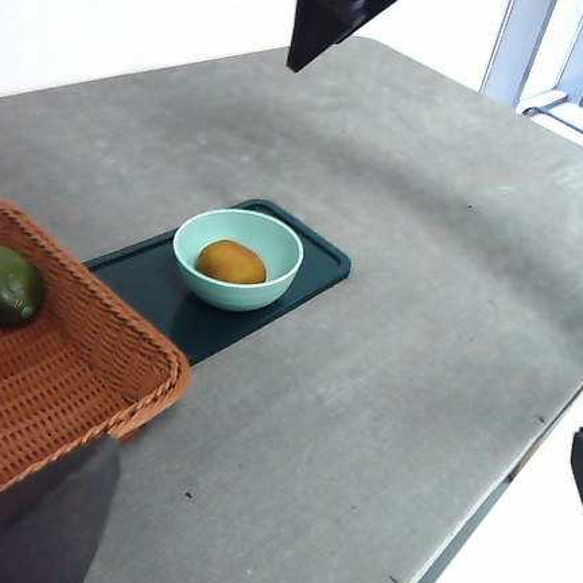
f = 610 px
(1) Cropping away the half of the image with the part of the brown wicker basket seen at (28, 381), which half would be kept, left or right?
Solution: right
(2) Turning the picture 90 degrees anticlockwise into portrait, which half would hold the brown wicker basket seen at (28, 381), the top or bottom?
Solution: bottom
